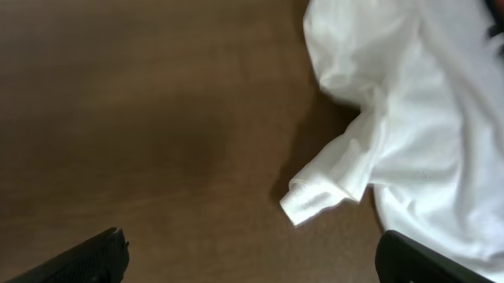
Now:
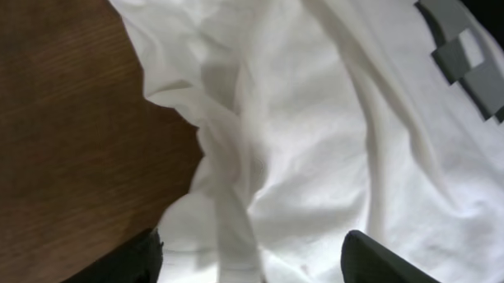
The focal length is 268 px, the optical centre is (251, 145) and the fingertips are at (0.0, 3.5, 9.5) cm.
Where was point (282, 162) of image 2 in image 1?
[405, 133]
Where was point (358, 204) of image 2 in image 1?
[453, 169]
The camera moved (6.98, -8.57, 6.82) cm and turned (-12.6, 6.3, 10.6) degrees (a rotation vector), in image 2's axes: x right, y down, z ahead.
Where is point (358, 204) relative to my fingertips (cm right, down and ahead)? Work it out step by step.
Same point in image 1: (453, 169)
Lens distortion: small
With the camera's turn undone = (453, 169) rotated by (12.6, -6.3, -10.6) degrees = (409, 77)
Shift in y = 77 - 204 = -127 px
Pixels from centre = 77 - 145 = -68 px
Depth = (focal length * move down - pixels from centre * move ahead) / shift = (268 * (-8.57) - (-68) * 6.82) / (-127) = (-2296.76 - (-463.76)) / (-127) = -1833 / (-127) = 14.4 cm
Right of the camera = (x - centre x) * depth / focal length = (358 - 251) * 14.4 / 268 = 5.7 cm
Down from the camera = (y - centre y) * depth / focal length = (204 - 145) * 14.4 / 268 = 3.2 cm
Offset = (right, down, depth) - fingertips = (5.7, 3.2, 14.4) - (0.0, 3.5, 9.5) = (5.7, -0.3, 4.9) cm
Would the fingertips close on that exact spot? no
